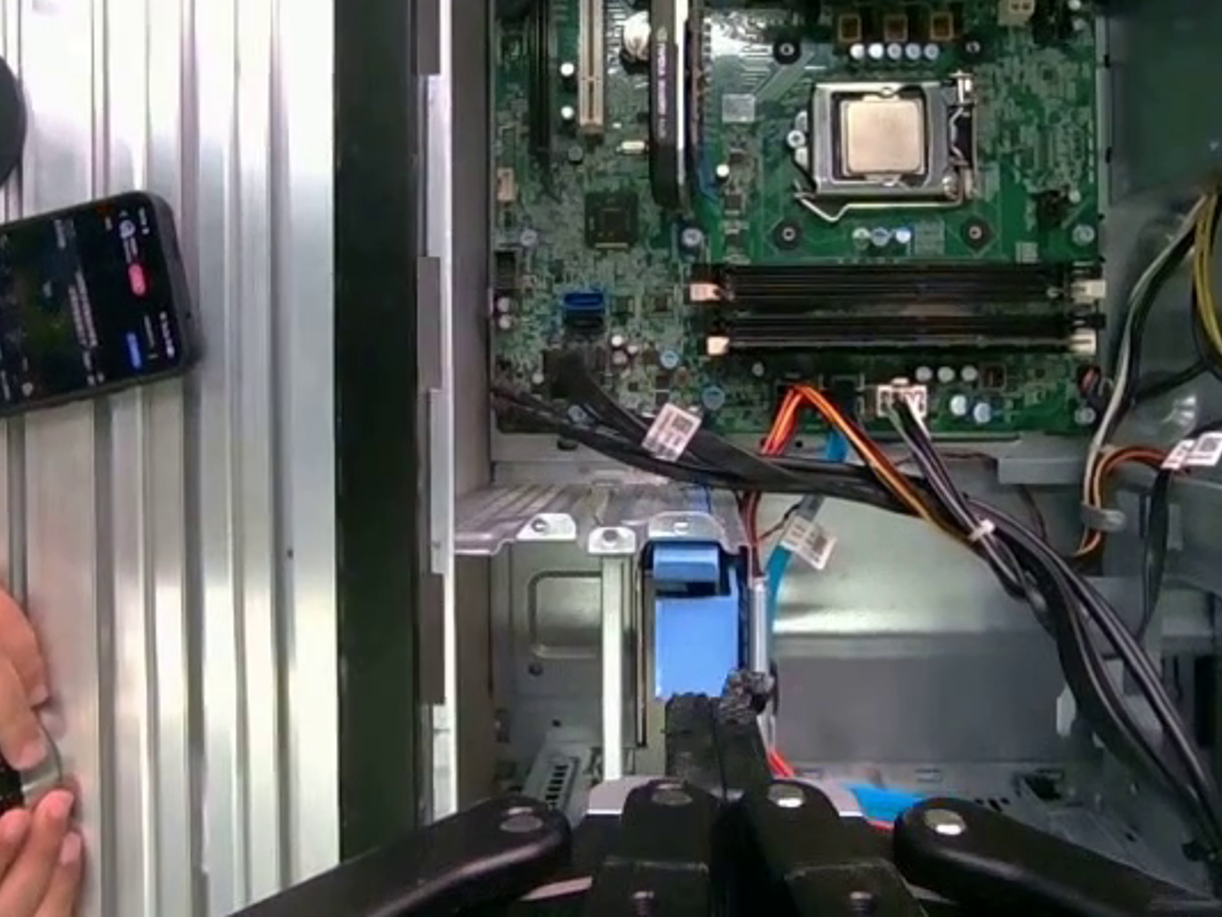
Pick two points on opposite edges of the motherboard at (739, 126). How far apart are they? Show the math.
Physical size ≈ 24.1 cm
Endpoints: (494, 126), (1094, 126)
Apparent size = 1094 − 494 = 600 px
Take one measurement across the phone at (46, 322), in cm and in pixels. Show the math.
Physical size ≈ 7.7 cm
Endpoints: (24, 220), (64, 399)
Apparent size = √((64 − 24)² + (399 − 220)²) = 183 px
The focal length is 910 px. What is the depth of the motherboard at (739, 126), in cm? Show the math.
Distance from the camera = focal length × physical size / apparent size = 910 × 24.1 / 600 = 36.6 cm
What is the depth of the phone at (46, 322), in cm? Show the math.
Distance from the camera = focal length × physical size / apparent size = 910 × 7.7 / 183 = 38.3 cm
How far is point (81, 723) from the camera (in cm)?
39.1
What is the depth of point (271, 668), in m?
0.387
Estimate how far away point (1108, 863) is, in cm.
10.4
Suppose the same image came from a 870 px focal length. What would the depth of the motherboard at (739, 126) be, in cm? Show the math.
Distance from the camera = focal length × physical size / apparent size = 870 × 24.1 / 600 = 34.9 cm
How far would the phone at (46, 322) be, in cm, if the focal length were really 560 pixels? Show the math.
Distance from the camera = focal length × physical size / apparent size = 560 × 7.7 / 183 = 23.6 cm
